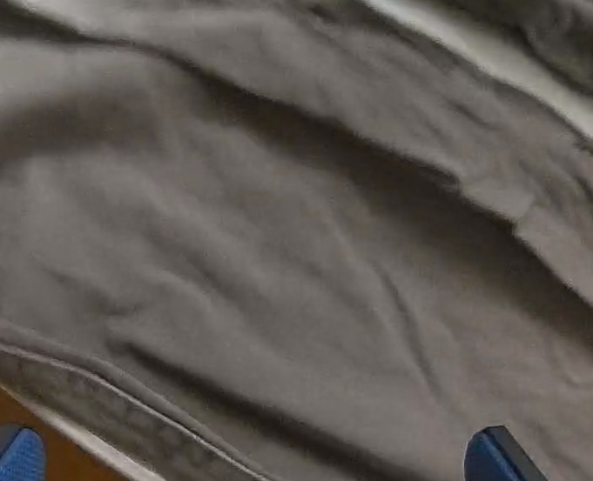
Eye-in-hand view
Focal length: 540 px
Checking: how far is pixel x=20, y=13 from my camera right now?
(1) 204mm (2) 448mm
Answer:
(1) 204mm
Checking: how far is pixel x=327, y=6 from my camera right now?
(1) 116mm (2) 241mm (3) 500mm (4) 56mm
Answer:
(2) 241mm
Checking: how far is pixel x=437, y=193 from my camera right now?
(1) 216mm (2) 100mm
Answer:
(1) 216mm
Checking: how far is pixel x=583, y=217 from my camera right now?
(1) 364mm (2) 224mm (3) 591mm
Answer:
(2) 224mm
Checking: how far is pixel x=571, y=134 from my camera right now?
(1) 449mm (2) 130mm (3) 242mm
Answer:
(3) 242mm
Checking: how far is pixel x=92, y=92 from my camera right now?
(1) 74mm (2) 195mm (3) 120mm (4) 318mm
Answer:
(2) 195mm
